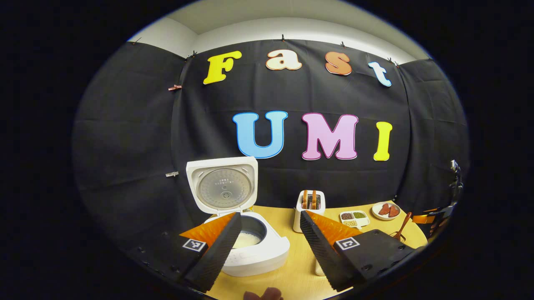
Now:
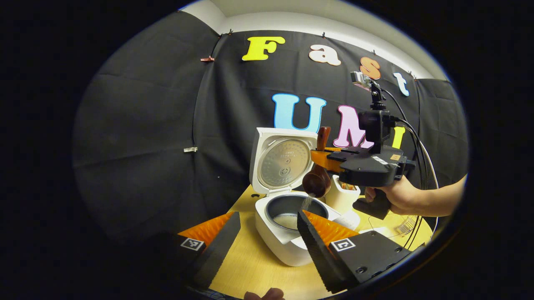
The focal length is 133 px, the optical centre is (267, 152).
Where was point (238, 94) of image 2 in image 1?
[203, 119]
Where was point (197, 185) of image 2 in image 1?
[184, 204]
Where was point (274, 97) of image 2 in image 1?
[234, 118]
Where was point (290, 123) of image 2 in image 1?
[254, 143]
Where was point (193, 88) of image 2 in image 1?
[166, 119]
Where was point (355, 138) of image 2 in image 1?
[327, 148]
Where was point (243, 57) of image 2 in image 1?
[203, 81]
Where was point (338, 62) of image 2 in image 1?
[299, 65]
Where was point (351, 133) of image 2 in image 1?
[322, 143]
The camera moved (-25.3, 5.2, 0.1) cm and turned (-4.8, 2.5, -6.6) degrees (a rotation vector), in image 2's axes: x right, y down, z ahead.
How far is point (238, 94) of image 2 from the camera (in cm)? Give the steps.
In image 1: (203, 119)
Lens distortion: too large to triangulate
Estimated depth ≈ 77.7 cm
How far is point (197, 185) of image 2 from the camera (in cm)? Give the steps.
In image 1: (184, 204)
Lens distortion: too large to triangulate
Estimated depth ≈ 88.2 cm
